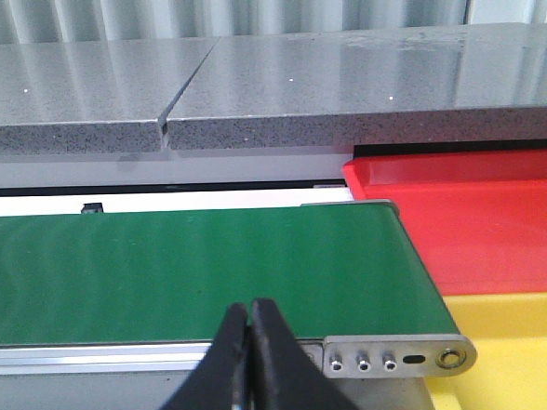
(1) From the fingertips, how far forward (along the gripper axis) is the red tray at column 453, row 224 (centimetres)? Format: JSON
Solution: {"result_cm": 34.3}
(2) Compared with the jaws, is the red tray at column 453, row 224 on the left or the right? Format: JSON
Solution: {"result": "right"}
